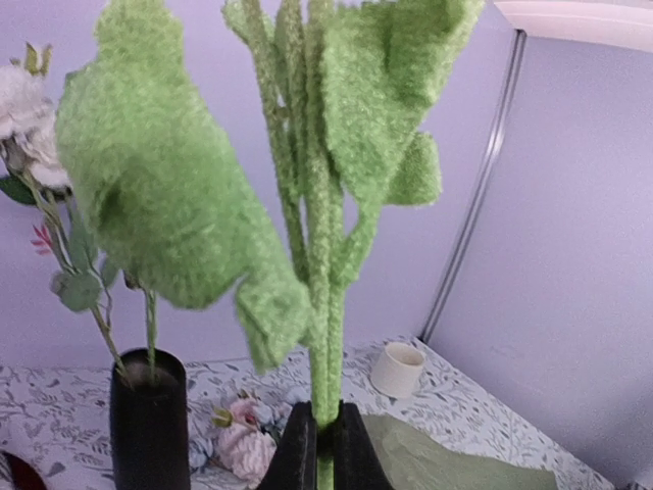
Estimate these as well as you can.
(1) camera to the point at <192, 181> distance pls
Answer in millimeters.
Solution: 53 mm
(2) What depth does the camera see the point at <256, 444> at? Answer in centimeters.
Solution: 37.1 cm
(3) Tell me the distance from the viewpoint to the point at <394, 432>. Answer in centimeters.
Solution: 52.1 cm
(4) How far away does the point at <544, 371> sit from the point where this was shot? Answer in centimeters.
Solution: 69.0 cm
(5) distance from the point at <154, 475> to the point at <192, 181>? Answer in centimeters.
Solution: 35.9 cm
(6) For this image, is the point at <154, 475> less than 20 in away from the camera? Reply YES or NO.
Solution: YES
